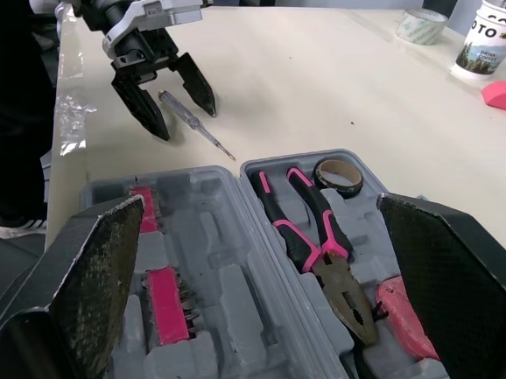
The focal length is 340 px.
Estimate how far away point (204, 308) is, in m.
0.210
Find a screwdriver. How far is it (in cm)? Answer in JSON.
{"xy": [165, 96], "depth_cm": 40.0}
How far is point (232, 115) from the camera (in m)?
0.399
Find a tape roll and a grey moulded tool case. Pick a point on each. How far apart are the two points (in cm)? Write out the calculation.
Tape roll: at (422, 26), depth ≈ 61.0 cm
Grey moulded tool case: at (270, 337), depth ≈ 20.3 cm
Offset across the image ≈ 49.7 cm
Depth offset = 61.0 − 20.3 = 40.7 cm
Distance = √(offset across the image² + depth offset²) = √(49.7² + 40.7²) = 64.2 cm
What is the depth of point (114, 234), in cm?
7.8
